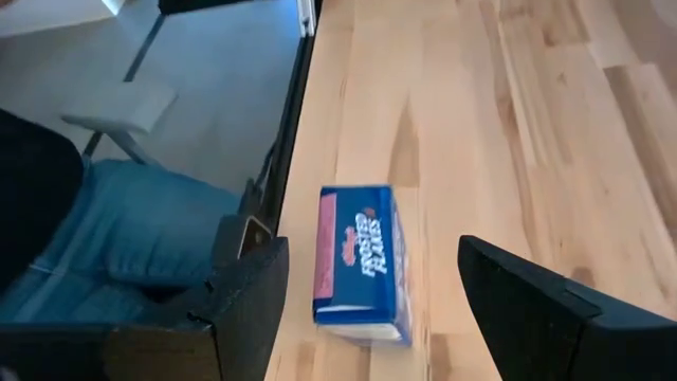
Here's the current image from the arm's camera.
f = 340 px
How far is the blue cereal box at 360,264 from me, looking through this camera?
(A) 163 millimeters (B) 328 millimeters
(A) 163 millimeters

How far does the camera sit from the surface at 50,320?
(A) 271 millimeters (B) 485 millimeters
(B) 485 millimeters

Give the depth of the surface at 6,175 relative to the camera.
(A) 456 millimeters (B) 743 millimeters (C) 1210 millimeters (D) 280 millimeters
(A) 456 millimeters

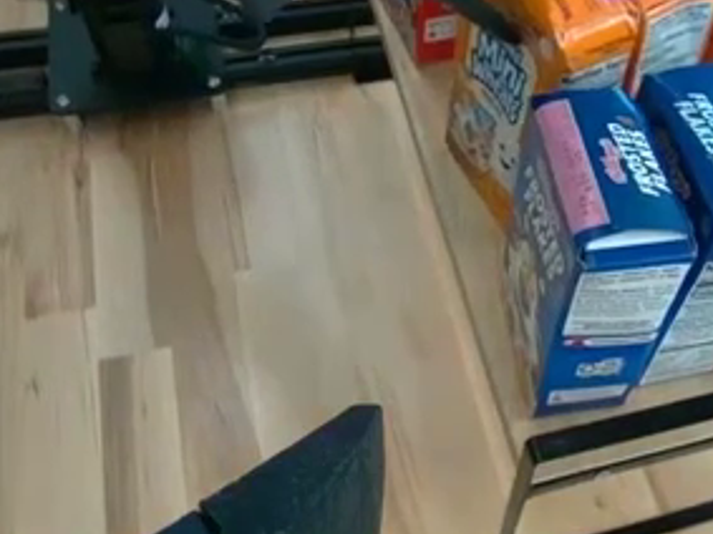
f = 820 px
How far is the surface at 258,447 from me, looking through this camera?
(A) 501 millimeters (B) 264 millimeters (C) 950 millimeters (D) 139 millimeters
(A) 501 millimeters

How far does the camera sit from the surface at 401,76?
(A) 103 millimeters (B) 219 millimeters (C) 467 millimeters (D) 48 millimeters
(C) 467 millimeters

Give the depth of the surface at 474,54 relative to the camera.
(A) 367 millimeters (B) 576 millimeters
(A) 367 millimeters

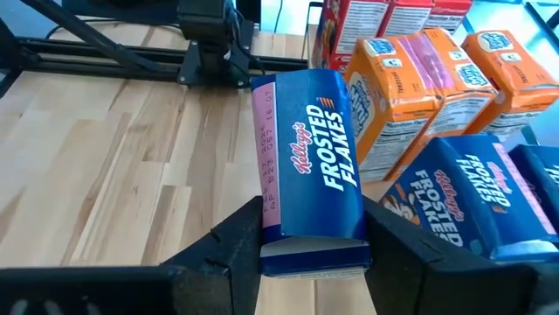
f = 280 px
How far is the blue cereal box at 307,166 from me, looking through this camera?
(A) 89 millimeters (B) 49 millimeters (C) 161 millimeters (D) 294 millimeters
(A) 89 millimeters

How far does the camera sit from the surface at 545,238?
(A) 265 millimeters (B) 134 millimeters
(B) 134 millimeters

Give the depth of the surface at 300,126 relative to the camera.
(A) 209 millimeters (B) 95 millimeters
(B) 95 millimeters

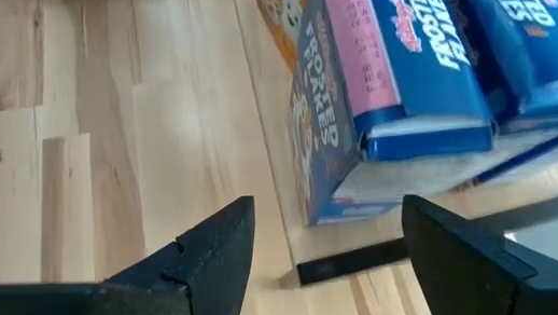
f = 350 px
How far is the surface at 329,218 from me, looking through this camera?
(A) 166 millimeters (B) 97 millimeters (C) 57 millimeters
(A) 166 millimeters

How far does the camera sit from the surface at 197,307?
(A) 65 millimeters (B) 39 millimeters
(A) 65 millimeters

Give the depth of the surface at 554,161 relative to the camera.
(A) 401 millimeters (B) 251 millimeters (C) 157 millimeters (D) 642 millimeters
(C) 157 millimeters

